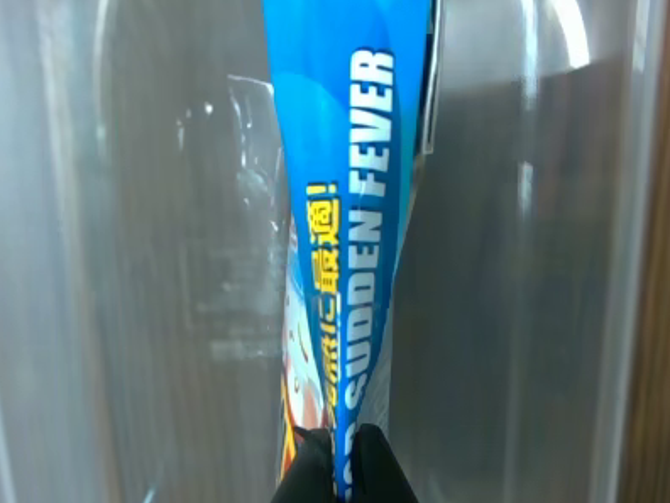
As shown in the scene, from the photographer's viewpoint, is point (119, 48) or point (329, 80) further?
point (119, 48)

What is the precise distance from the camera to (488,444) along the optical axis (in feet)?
0.73

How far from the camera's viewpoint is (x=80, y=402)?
186mm

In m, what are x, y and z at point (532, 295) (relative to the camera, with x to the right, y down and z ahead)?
(0.078, 0.017, 0.214)

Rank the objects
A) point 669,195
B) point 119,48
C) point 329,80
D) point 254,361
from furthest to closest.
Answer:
1. point 669,195
2. point 254,361
3. point 119,48
4. point 329,80

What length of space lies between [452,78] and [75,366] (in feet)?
0.53

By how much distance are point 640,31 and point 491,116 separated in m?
0.07

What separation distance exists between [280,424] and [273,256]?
0.06 meters

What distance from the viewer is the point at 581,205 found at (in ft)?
0.69

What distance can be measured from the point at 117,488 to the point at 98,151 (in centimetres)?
11.8

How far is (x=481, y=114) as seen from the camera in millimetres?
197

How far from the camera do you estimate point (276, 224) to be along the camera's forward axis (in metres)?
0.19

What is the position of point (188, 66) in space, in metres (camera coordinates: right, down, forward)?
(-0.046, -0.058, 0.174)

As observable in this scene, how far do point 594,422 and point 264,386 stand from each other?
144mm

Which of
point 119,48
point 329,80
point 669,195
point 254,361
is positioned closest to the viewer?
point 329,80

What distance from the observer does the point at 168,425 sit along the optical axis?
193 millimetres

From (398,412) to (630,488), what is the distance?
123mm

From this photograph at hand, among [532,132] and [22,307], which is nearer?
[22,307]

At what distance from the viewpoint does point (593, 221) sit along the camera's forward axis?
0.21 meters

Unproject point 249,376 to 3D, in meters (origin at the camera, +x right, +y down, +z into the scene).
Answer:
(-0.030, 0.045, 0.196)

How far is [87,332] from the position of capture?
182 millimetres

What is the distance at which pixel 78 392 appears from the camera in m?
0.18

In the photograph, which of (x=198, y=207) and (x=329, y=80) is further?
(x=198, y=207)
